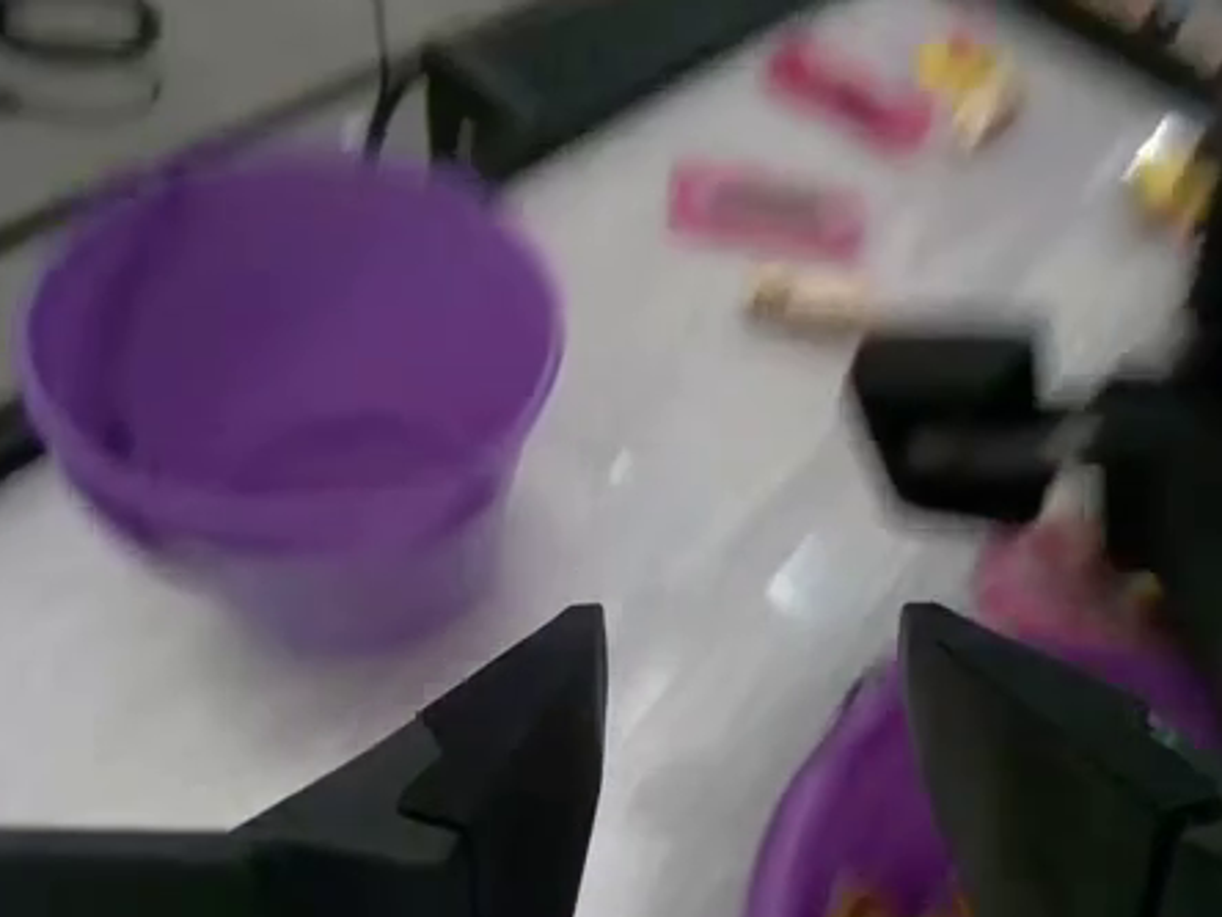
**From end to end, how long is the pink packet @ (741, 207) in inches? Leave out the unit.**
4.3

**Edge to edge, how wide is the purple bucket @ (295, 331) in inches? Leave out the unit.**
5.5

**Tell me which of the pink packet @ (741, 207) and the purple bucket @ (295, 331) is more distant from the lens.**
pink packet

